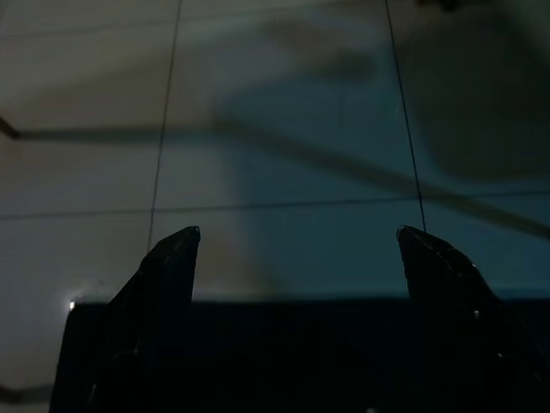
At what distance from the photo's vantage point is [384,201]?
2.142 feet

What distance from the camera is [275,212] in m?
0.672

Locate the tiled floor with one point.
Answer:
(286, 122)

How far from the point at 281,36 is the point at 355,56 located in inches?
6.83

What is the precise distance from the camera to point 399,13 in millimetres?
833

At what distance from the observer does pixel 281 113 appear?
2.553ft

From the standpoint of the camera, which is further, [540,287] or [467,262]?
[540,287]

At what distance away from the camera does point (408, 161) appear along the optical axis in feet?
2.248

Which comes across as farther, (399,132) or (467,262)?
(399,132)

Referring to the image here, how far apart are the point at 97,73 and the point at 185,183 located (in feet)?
1.184

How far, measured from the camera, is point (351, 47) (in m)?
0.811

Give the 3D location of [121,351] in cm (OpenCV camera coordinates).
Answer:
(-2.8, 2.6, 6.8)

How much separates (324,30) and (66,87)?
59.3cm

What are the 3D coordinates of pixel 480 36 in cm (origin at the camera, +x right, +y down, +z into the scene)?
(44.5, -36.8, 79.8)

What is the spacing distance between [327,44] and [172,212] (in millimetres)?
495

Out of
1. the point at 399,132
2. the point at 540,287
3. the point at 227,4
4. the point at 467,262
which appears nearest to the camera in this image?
the point at 467,262

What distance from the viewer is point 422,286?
94 mm

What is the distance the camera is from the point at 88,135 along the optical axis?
798 mm
